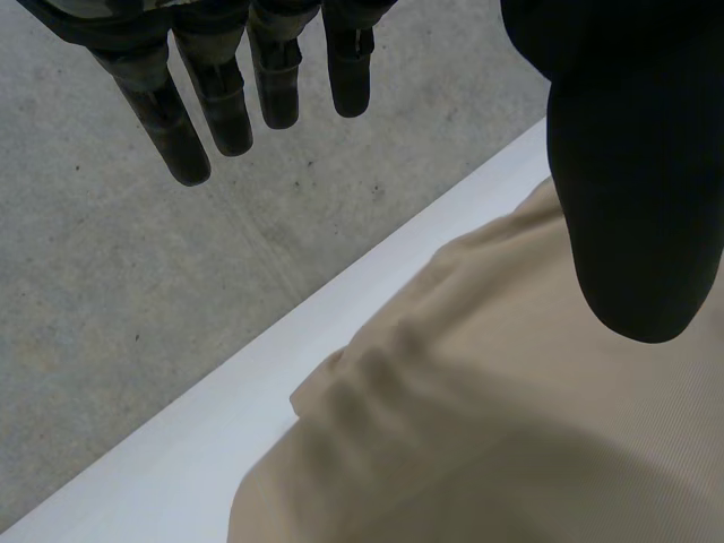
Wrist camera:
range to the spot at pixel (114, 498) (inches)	16.8
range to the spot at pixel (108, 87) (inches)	22.3
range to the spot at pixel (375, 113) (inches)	28.8
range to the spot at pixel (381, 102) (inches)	28.9
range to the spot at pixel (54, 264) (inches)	21.6
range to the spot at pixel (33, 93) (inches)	21.0
